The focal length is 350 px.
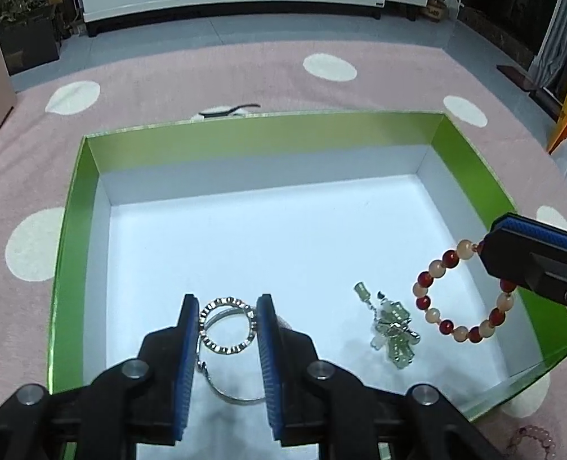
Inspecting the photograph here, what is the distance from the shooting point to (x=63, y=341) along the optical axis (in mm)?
125

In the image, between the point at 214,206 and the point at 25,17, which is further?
the point at 25,17

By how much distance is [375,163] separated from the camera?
0.28 m

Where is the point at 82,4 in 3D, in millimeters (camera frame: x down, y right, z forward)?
(-1070, -899, 1164)

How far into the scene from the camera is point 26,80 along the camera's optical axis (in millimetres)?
1086

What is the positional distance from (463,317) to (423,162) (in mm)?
140

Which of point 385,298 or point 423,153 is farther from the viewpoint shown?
point 423,153

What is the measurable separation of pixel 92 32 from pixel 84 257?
1.71 m

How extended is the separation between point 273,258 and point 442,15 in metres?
2.74

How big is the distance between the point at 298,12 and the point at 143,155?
184.2 cm

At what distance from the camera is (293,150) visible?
0.801 ft

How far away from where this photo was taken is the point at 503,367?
0.674ft

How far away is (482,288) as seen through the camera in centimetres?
23.5

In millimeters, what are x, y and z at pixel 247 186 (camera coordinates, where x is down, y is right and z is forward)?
(-33, -27, 263)

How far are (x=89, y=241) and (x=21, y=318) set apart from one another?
8.3 centimetres

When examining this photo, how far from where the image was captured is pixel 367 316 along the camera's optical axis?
22.0 cm

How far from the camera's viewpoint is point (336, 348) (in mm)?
205

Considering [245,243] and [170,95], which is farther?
[170,95]

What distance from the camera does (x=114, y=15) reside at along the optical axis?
1274 millimetres

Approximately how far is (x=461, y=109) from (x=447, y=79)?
0.09 metres

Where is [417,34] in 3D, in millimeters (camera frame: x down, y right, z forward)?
(-1168, 872, 1766)

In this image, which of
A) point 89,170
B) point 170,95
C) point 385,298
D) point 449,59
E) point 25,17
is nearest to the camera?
point 89,170

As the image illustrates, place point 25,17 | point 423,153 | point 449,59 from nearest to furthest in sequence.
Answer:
point 423,153, point 449,59, point 25,17
